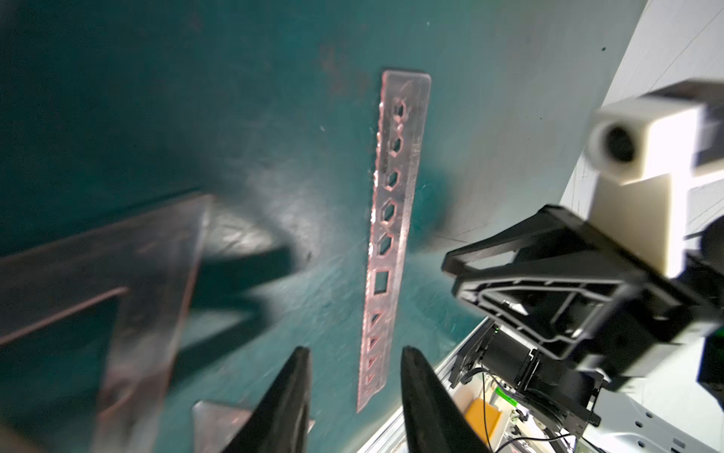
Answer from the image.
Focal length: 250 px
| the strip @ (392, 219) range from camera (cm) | 13.2 |
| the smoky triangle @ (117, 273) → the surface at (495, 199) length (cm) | 25.5 |
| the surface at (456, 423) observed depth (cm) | 6.0 |
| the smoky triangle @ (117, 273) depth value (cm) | 6.1 |
